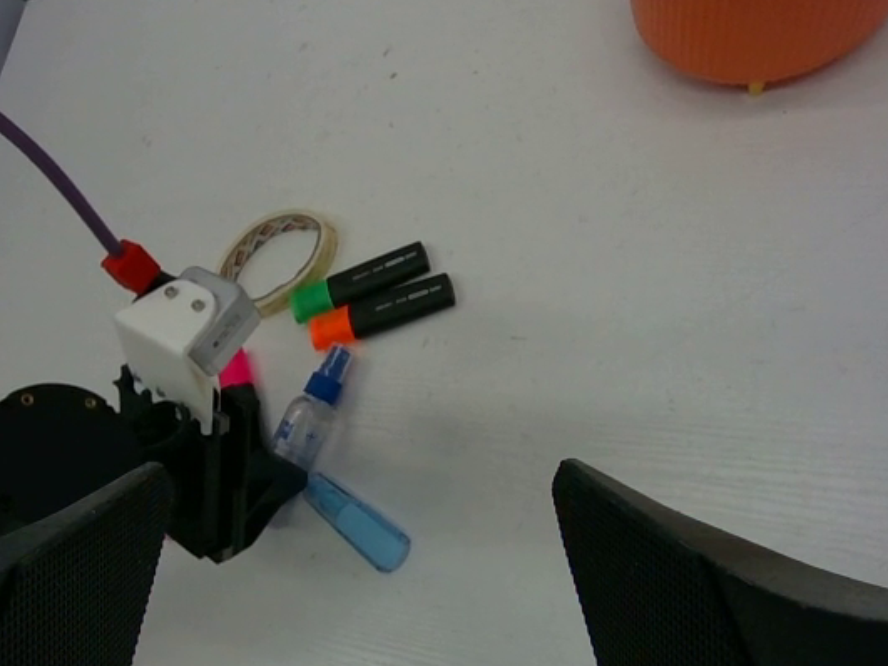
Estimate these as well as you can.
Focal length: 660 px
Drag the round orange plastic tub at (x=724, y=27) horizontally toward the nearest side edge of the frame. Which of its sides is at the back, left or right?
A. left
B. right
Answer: A
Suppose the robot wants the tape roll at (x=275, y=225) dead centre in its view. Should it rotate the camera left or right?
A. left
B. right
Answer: A
